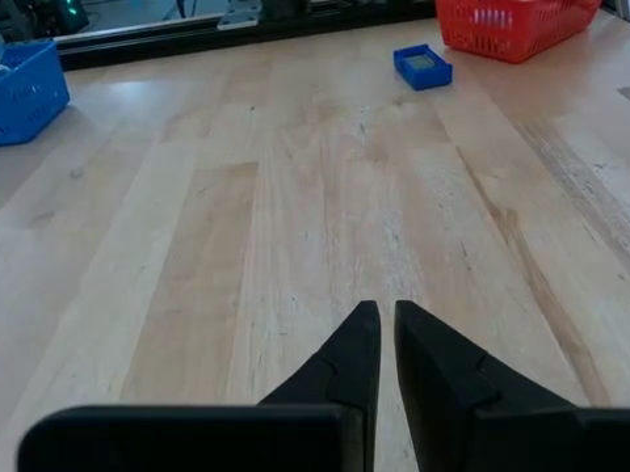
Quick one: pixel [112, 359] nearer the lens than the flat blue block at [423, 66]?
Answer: Yes
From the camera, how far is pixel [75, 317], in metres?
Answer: 0.225 metres
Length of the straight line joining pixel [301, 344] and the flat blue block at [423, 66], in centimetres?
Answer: 28.8 centimetres
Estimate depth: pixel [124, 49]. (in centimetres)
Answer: 53.9 centimetres
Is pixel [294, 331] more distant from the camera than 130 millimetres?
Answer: Yes
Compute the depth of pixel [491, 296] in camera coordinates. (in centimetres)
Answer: 19.1 centimetres
